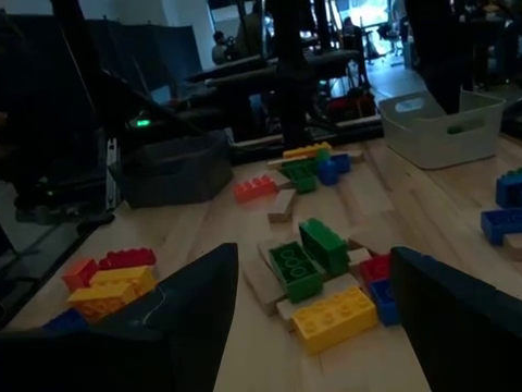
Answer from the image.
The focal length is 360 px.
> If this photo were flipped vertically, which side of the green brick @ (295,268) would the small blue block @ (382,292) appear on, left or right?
right
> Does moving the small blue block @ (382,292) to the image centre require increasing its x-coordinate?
no
